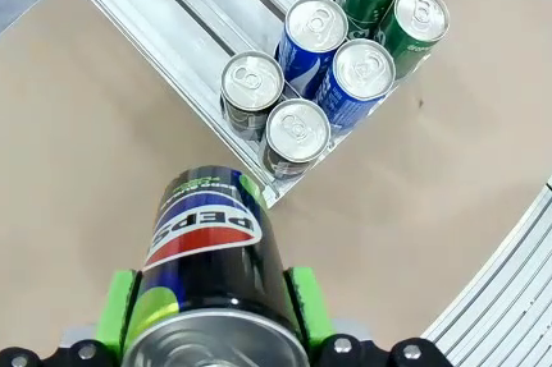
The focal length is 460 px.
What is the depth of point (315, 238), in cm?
46.6
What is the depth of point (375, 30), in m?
0.422
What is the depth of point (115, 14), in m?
0.516
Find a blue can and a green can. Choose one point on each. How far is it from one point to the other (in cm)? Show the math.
Blue can: at (314, 32), depth ~ 35.7 cm
Green can: at (416, 22), depth ~ 35.5 cm
Difference in the image plane ~ 9.2 cm
Depth difference = 35.7 - 35.5 = 0.2 cm
Straight-line distance = sqrt(difference in the image plane**2 + depth difference**2) = sqrt(9.2**2 + 0.2**2) = 9.2 cm
